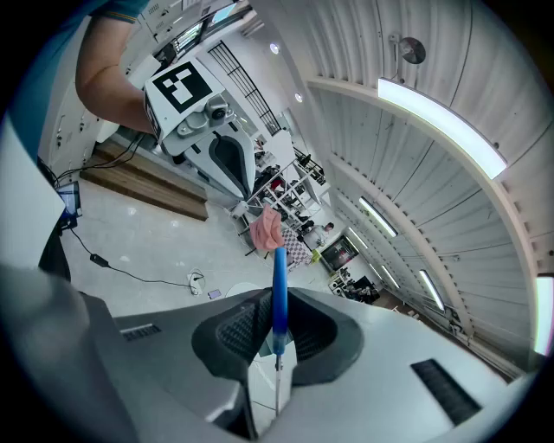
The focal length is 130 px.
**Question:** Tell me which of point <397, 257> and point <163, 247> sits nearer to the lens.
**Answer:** Point <163, 247> sits closer.

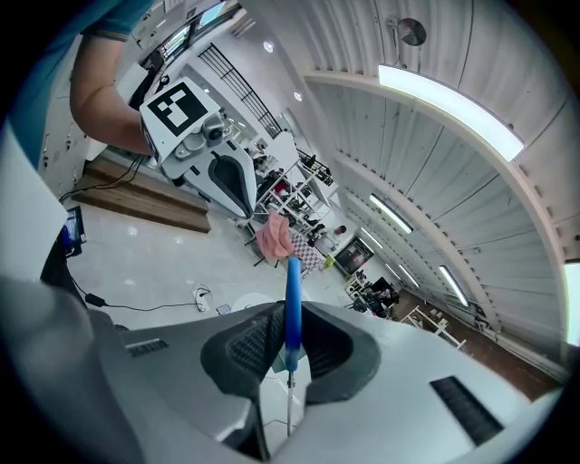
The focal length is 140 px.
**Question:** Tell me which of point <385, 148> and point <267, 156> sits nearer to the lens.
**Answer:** Point <385, 148> sits closer.

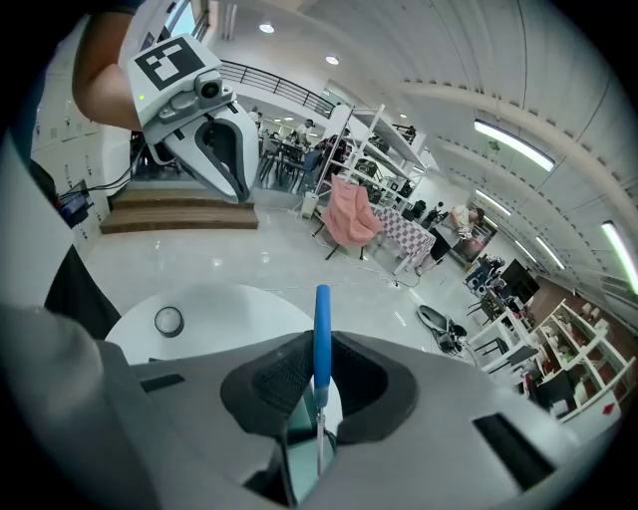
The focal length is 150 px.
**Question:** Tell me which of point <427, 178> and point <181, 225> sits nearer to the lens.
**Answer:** Point <181, 225> sits closer.

